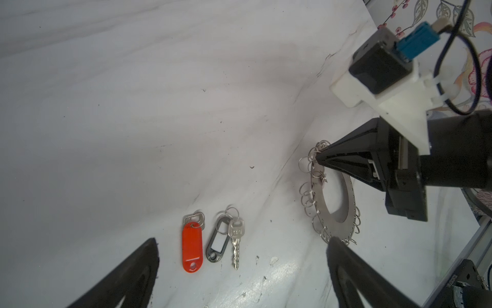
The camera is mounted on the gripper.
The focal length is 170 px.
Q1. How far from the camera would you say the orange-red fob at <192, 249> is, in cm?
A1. 19.4 centimetres

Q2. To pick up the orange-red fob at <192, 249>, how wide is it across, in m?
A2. 0.022 metres

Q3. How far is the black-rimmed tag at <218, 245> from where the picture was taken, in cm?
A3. 20.9 centimetres

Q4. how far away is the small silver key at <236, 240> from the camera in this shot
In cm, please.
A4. 21.7 centimetres

